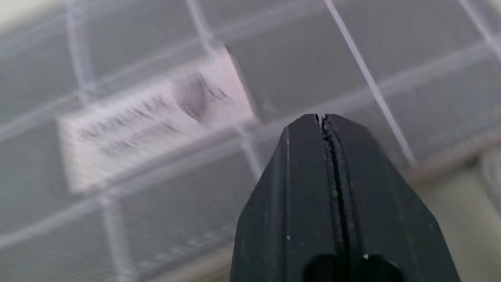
In this image, the depth of the small white label is roughly 13 cm.
End to end, the small white label spans about 6 cm.
